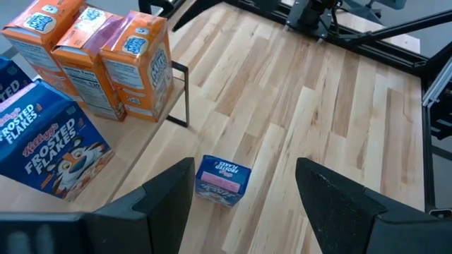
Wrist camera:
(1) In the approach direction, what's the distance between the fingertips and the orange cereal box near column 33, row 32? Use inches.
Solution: The orange cereal box near column 33, row 32 is 5.2 in ahead.
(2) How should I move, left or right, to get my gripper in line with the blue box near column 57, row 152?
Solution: That's left.
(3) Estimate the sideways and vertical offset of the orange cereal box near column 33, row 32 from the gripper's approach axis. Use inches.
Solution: The sideways and vertical offset from the gripper's axis to the orange cereal box near column 33, row 32 is 7.6 in to the left and 2.7 in up.
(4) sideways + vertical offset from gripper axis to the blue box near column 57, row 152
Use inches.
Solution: To center the blue box near column 57, row 152 on the tool axis, the gripper moves 6.4 in to the left and 1.3 in down.
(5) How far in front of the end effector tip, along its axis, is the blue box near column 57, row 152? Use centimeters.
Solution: 8.6 cm ahead.
